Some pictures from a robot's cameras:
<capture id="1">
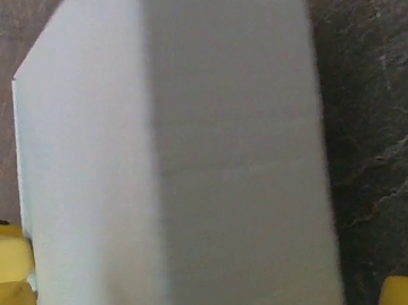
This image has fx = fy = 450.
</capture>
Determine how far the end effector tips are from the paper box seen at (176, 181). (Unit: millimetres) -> 36
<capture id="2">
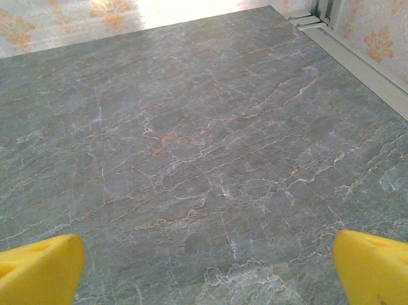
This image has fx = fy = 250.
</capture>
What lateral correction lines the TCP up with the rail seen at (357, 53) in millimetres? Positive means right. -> 201
